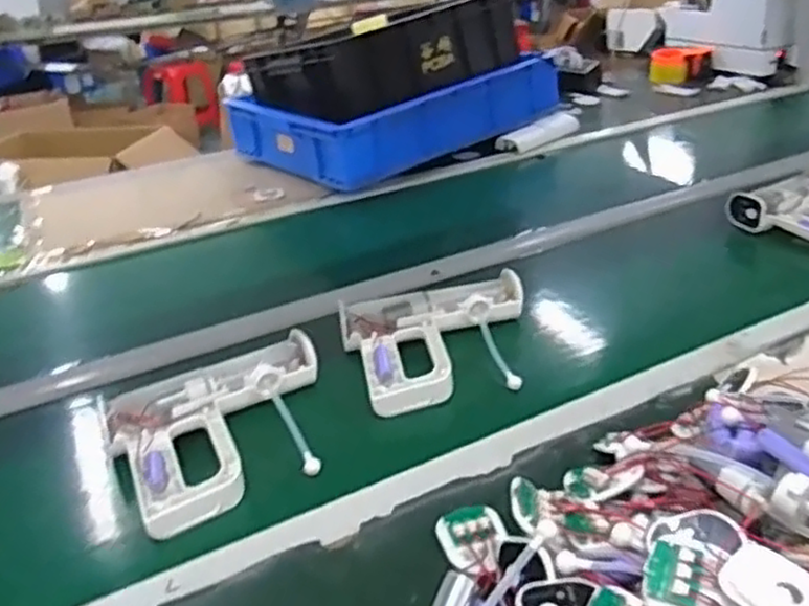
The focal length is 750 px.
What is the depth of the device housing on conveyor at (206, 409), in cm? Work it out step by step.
Edge pixels: (107, 454), (317, 361)
Real size ≈ 21.4 cm
Apparent size = √((317 − 107)² + (454 − 361)²) = 230 px
Distance from the camera = focal length × real size / apparent size = 750 × 21.4 / 230 = 69.8 cm
